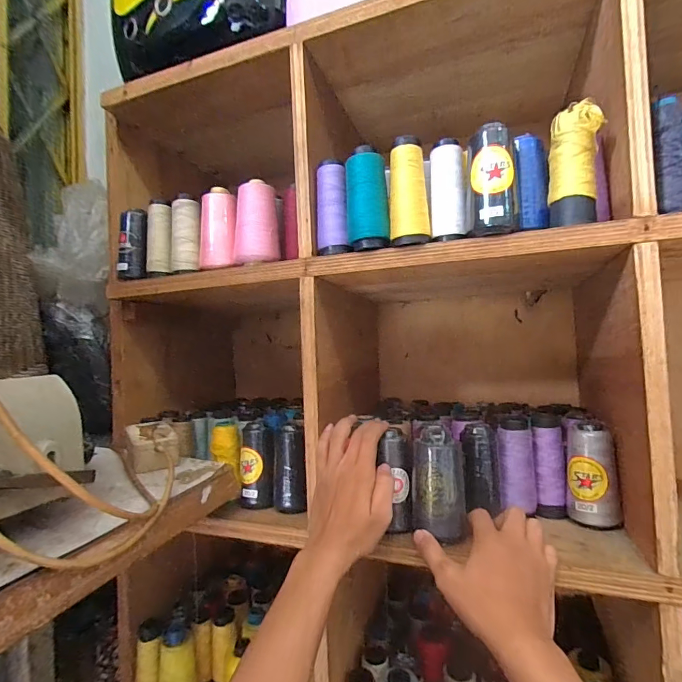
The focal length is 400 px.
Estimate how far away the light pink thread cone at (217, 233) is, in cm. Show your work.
Endpoints: (219, 186), (217, 268)
True size: about 11.0 cm
Size in pixels = sqrt((219 - 217)^2 + (268 - 186)^2) = 82 px
Distance from the camera = focal length * true size / size in pixels = 400 * 11.0 / 82 = 53.7 cm
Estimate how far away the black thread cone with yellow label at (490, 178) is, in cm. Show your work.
Endpoints: (490, 122), (495, 235)
True size: about 11.8 cm
Size in pixels = sqrt((495 - 490)^2 + (235 - 122)^2) = 113 px
Distance from the camera = focal length * true size / size in pixels = 400 * 11.8 / 113 = 41.8 cm
